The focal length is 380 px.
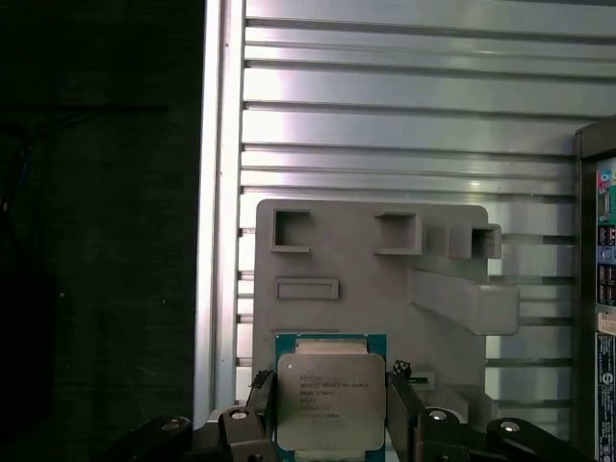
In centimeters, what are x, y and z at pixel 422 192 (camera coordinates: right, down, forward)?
(11.0, -4.2, 36.4)

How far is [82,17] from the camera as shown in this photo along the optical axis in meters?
1.186

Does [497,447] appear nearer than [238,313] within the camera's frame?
Yes

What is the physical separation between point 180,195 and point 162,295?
316 mm

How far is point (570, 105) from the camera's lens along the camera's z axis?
0.370m

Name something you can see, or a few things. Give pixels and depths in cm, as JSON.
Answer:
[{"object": "grey fixture", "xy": [375, 290], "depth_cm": 35.3}, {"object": "cpu", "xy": [329, 419], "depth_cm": 14.9}]

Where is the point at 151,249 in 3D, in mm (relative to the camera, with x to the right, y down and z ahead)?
(-482, 42, 1181)

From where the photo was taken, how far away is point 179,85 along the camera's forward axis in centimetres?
119.0

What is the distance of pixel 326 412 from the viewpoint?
0.149m

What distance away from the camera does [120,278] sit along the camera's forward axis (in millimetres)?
1176

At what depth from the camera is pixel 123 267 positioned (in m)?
1.177

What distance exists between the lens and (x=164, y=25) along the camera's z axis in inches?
46.83

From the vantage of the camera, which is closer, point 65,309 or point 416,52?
point 416,52

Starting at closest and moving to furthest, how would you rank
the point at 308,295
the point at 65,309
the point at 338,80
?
1. the point at 308,295
2. the point at 338,80
3. the point at 65,309

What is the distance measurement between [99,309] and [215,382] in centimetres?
99.2

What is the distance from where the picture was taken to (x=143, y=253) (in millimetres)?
1180

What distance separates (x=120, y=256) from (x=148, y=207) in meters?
0.175

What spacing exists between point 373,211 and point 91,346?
1.148 m
